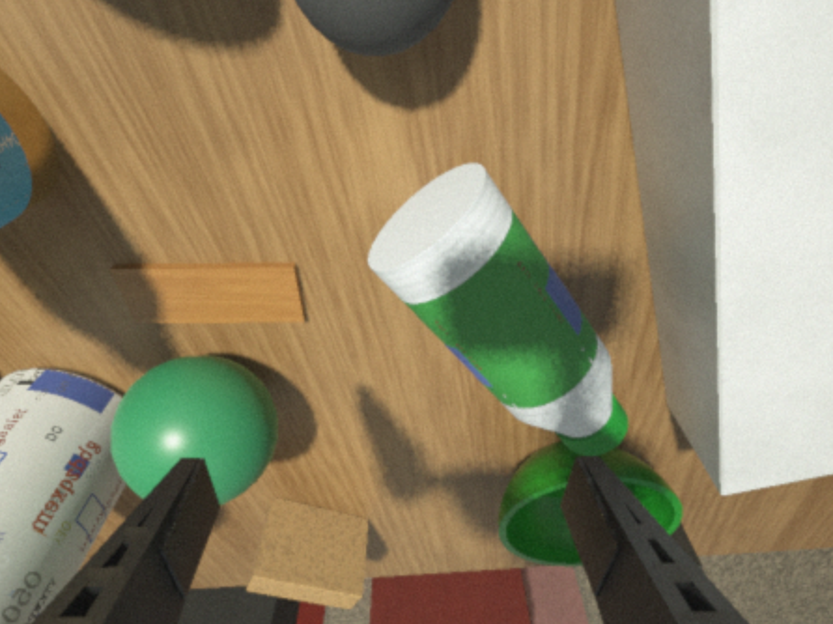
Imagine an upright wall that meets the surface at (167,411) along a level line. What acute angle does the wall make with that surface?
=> 27°
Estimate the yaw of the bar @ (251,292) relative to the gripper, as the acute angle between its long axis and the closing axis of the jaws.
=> 2°
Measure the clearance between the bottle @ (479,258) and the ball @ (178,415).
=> 7.7cm
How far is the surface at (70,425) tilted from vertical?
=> 0°
